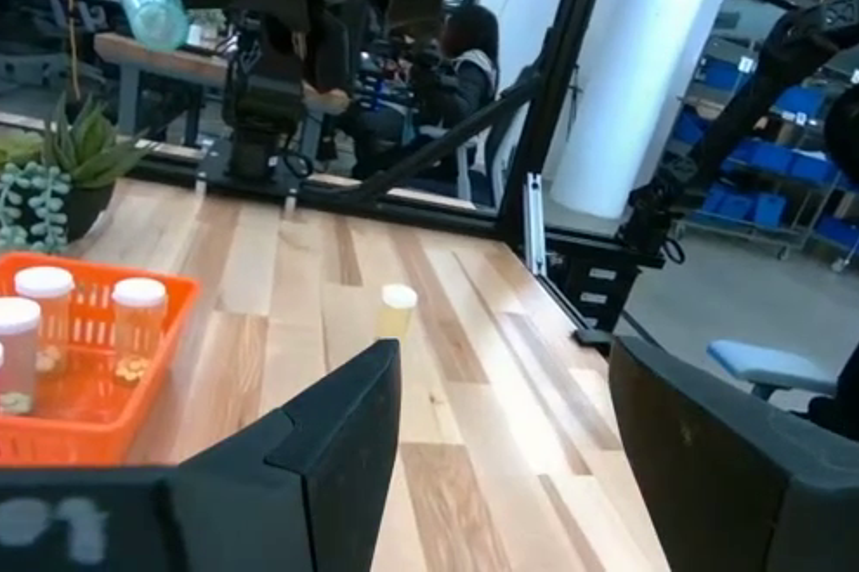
how much sideways and how much vertical for the gripper to target the basket seen at (49, 390)

left by 0.248 meters, down by 0.122 meters

How much reach is still needed along the approach axis to get level with the basket seen at (49, 390)?

roughly 0.180 meters

